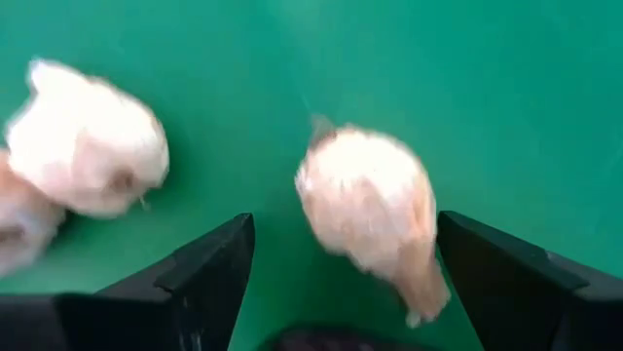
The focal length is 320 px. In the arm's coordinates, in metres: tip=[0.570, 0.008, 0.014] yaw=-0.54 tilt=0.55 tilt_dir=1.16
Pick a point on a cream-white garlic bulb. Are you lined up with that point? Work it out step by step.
Cream-white garlic bulb: at (85, 133)
Spot straight below the gripper: (341, 230)
Error right in the picture ≈ -0.079 m
Error up in the picture ≈ 0.029 m
Picture right, in the arm's axes = (cos(yaw), sin(yaw)) = (cos(-0.54), sin(-0.54)) = (0.858, -0.514)
Picture up, in the arm's axes = (-sin(yaw), cos(yaw)) = (0.514, 0.858)
Move = error right × picture right + error up × picture up = -0.079 × (0.858, -0.514) + 0.029 × (0.514, 0.858) = (-0.053, 0.065) m
Target = tip + move = (0.570, 0.008) + (-0.053, 0.065) = (0.517, 0.073) m
Distance to move = √((-0.053)² + 0.065²) = 0.084 m
Lined up (within 0.02 m)? 0.084 ≥ 0.02, so no
